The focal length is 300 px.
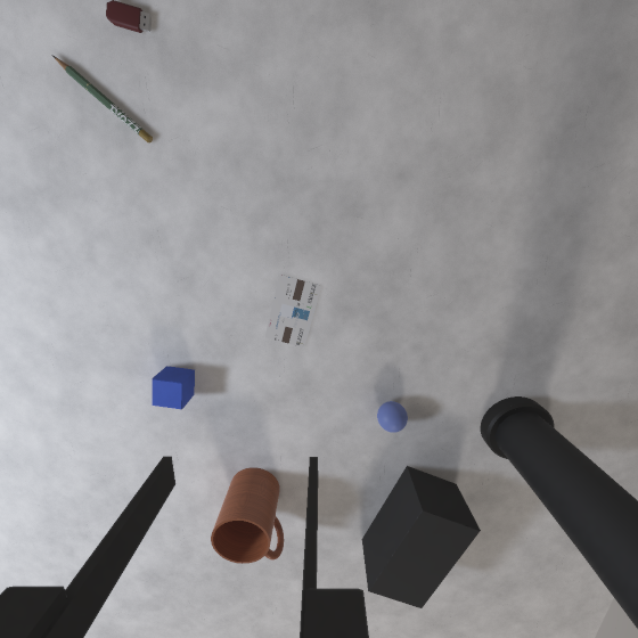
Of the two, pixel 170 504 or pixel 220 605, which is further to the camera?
pixel 220 605

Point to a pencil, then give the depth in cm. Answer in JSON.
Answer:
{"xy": [105, 100], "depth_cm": 31.7}

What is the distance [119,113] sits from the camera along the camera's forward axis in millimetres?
320

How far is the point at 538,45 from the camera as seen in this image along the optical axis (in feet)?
0.995

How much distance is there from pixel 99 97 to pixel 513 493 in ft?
2.432

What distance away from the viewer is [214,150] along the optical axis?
0.336 meters

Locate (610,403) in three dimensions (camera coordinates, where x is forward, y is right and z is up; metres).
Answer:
(0.413, 0.401, -0.117)

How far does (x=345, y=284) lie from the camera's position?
0.374 meters

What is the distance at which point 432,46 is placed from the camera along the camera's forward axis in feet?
1.001

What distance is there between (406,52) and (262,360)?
1.248ft

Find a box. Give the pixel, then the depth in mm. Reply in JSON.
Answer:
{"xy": [417, 538], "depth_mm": 388}

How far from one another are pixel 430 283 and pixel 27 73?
1.637ft

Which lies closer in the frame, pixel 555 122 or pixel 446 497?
pixel 555 122

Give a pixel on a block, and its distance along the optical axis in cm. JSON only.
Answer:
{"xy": [173, 387], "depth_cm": 37.6}

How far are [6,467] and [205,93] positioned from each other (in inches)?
24.00

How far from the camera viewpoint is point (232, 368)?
40.9 centimetres

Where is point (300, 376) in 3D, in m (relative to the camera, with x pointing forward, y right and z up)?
(0.411, -0.026, -0.079)

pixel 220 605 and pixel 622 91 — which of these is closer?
pixel 622 91

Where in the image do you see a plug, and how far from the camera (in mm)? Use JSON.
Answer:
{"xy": [128, 16], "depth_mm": 297}

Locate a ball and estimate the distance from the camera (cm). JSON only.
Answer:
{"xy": [392, 416], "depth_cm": 38.4}

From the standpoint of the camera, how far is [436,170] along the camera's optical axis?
13.25 inches

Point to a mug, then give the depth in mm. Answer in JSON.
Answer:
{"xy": [254, 507], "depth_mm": 392}

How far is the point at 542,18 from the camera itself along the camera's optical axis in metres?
0.297
